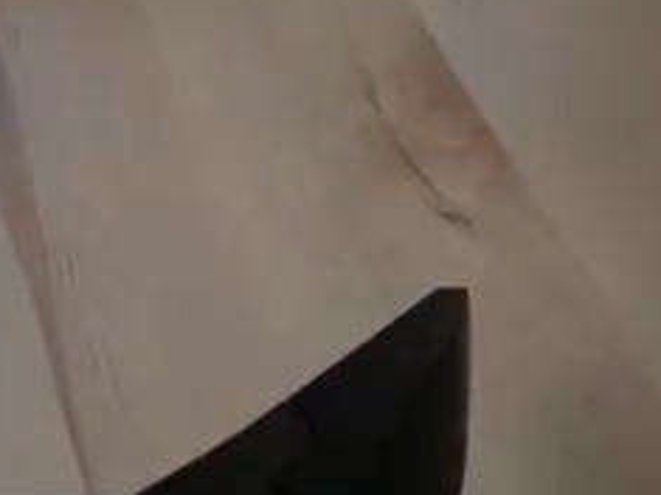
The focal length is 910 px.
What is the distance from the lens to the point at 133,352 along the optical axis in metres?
0.168

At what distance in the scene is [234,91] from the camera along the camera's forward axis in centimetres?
17.2

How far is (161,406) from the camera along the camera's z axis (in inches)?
6.33

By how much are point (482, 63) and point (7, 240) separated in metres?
0.103

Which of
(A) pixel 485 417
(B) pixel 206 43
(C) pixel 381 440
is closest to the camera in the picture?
(C) pixel 381 440

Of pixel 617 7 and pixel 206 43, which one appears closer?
pixel 617 7

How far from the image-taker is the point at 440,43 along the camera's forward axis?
0.149 metres

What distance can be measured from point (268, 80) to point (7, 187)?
0.063 metres

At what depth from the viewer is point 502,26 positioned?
0.143 metres

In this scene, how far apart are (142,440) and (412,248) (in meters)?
0.056

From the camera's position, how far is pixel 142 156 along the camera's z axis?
18.0 cm

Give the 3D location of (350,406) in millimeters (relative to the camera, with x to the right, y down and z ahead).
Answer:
(2, 13, 76)

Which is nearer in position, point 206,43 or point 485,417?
point 485,417

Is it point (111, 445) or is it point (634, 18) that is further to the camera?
point (111, 445)

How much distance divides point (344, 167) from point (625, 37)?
51 millimetres

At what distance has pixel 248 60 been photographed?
0.172m

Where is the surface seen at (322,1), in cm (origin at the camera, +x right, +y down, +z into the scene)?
(-0.1, -4.4, 16.6)

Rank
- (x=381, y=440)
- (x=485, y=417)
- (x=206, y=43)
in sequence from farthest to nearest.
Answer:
(x=206, y=43)
(x=485, y=417)
(x=381, y=440)

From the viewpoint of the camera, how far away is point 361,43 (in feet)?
0.519

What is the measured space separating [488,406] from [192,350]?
55mm

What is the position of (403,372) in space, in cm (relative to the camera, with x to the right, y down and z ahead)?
(0.7, 1.1, 8.2)

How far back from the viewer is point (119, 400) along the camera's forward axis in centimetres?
16.6

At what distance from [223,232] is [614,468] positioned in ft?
0.259
